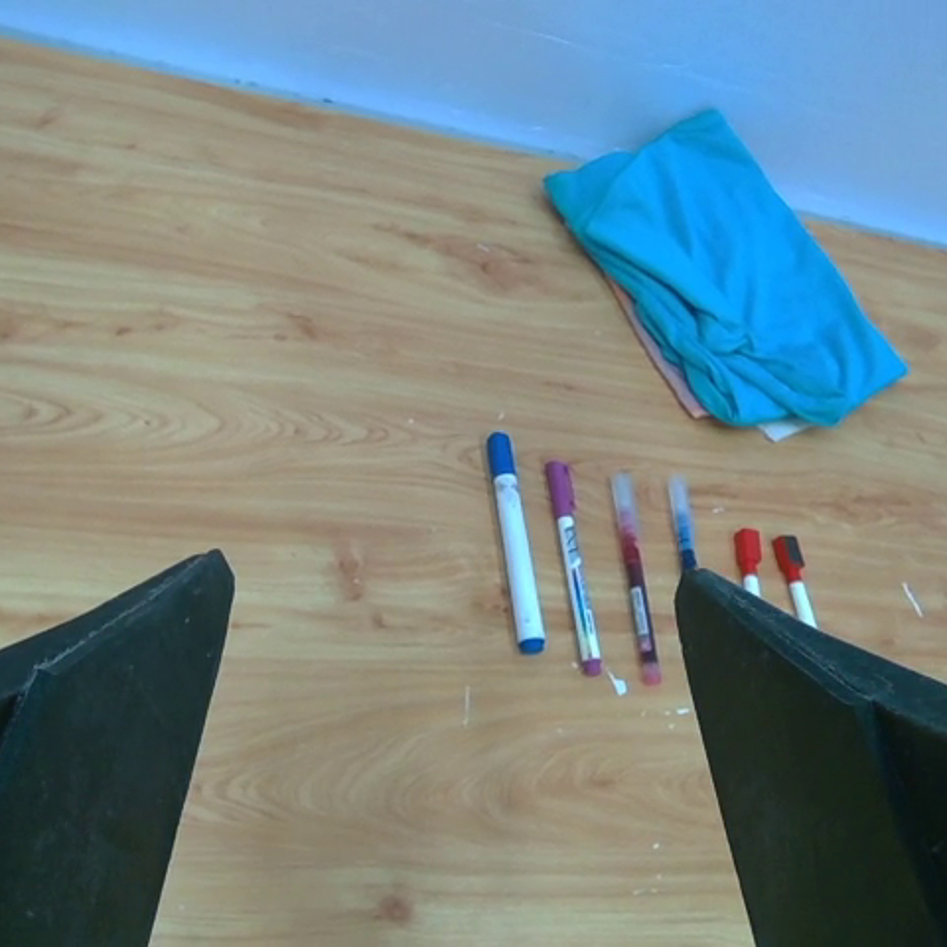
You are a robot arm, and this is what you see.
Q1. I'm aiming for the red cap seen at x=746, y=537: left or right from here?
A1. right

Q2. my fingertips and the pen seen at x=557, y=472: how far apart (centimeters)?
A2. roughly 36.0 centimetres

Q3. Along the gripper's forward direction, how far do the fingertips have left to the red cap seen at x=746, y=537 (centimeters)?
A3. roughly 22.5 centimetres

